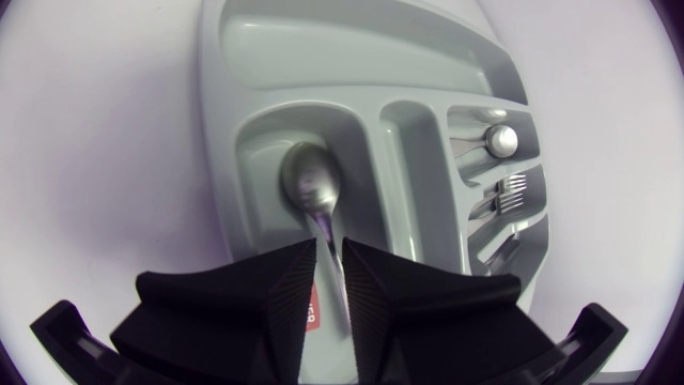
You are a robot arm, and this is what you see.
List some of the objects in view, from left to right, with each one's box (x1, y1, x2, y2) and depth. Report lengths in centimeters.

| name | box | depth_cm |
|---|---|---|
| gray cutlery tray | [200, 0, 548, 383] | 15.4 |
| metal fork | [468, 190, 524, 236] | 23.4 |
| metal fork | [469, 174, 527, 219] | 24.1 |

